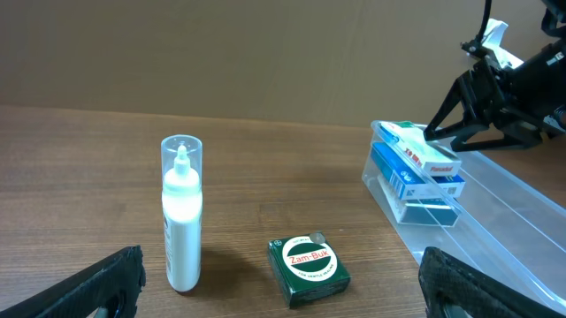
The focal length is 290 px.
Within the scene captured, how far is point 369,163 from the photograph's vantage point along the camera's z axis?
0.451m

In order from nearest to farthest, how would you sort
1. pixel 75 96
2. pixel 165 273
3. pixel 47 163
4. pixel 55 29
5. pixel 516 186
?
1. pixel 165 273
2. pixel 516 186
3. pixel 47 163
4. pixel 55 29
5. pixel 75 96

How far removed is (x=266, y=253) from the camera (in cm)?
30.8

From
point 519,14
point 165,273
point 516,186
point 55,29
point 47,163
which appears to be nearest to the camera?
point 165,273

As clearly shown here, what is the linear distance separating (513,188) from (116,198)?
493 millimetres

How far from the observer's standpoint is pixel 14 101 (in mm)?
517

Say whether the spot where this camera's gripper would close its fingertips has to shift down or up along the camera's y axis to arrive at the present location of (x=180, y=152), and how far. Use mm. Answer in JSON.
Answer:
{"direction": "up", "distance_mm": 39}

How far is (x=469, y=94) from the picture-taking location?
0.302 meters

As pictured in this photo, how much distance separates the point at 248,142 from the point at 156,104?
20.7 centimetres

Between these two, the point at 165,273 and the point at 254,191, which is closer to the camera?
the point at 165,273

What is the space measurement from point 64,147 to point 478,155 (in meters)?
0.606

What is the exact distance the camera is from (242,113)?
0.612 m

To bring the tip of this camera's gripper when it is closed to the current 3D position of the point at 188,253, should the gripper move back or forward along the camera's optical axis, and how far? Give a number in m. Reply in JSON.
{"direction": "forward", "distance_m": 0.139}

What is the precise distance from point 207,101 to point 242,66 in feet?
0.330

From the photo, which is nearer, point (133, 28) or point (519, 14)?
point (133, 28)

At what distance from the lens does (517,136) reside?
0.297 m

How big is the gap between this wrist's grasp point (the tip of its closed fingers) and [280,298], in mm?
200

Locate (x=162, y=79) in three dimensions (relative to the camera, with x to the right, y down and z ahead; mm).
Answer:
(-232, -154, 546)

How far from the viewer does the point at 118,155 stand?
1.419ft

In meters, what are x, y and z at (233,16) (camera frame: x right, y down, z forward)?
(-0.092, -0.259, 0.515)

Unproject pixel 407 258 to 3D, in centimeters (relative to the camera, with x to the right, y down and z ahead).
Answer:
(14.7, 11.8, 34.0)

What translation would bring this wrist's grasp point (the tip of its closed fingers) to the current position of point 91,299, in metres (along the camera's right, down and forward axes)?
(-0.047, 0.001, -0.025)

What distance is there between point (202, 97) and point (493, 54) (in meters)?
0.478

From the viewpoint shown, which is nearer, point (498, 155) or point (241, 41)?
point (241, 41)

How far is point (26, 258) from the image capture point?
265mm

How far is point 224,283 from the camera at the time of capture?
0.900 ft

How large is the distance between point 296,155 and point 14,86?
1.694 feet
